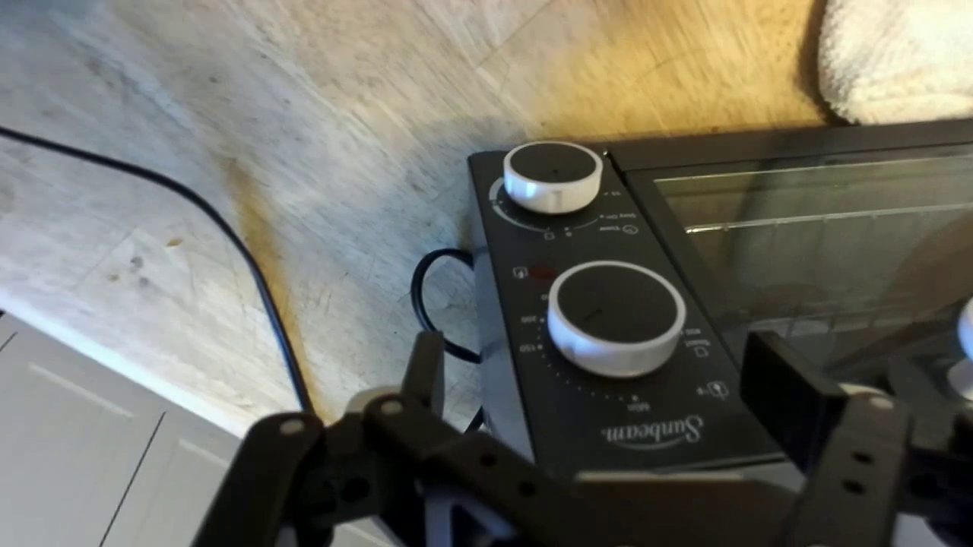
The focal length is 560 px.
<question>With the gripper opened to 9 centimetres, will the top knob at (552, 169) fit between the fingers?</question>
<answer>yes</answer>
